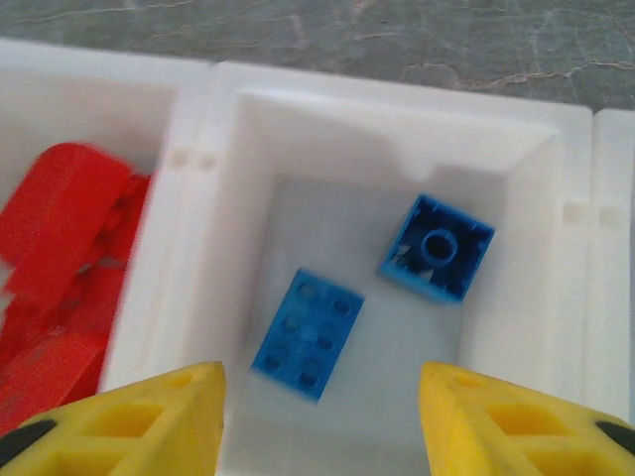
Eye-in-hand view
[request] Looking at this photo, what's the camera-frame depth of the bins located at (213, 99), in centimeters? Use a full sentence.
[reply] In this image, the depth of the bins located at (213, 99) is roughly 12.5 cm.
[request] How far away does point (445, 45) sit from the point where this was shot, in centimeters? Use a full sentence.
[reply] The z-distance from the camera to point (445, 45) is 21.3 cm.
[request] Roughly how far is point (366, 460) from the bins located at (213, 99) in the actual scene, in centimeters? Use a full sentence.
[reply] The distance from point (366, 460) to the bins located at (213, 99) is 16.2 cm.
